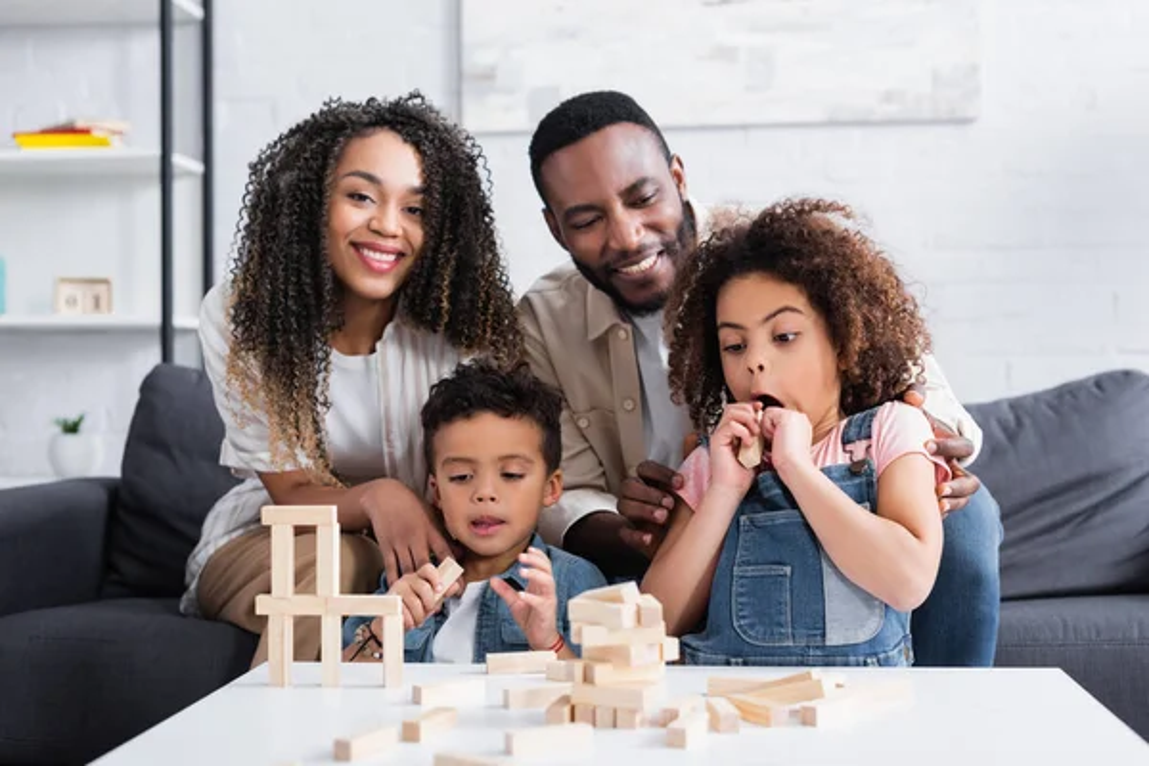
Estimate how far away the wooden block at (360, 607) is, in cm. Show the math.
Endpoints: (328, 606), (402, 607)
Real size ≈ 6.6 cm
Size in pixels = √((402 − 328)² + (607 − 606)²) = 74 px
Focal length ≈ 1390 px
Distance from the camera = focal length × real size ÷ size in pixels = 1390 × 6.6 ÷ 74 = 124.0 cm
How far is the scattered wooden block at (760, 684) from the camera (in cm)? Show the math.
Endpoints: (707, 686), (821, 678)
Real size ≈ 9.5 cm
Size in pixels = √((821 − 707)² + (686 − 678)²) = 114 px
Distance from the camera = focal length × real size ÷ size in pixels = 1390 × 9.5 ÷ 114 = 115.8 cm
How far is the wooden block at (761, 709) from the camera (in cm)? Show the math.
Endpoints: (726, 698), (789, 714)
Real size ≈ 4.9 cm
Size in pixels = √((789 − 726)² + (714 − 698)²) = 65 px
Distance from the camera = focal length × real size ÷ size in pixels = 1390 × 4.9 ÷ 65 = 104.8 cm
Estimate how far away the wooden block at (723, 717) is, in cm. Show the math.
Endpoints: (722, 697), (722, 733)
Real size ≈ 2.7 cm
Size in pixels = 733 − 697 = 36 px
Distance from the camera = focal length × real size ÷ size in pixels = 1390 × 2.7 ÷ 36 = 104.3 cm
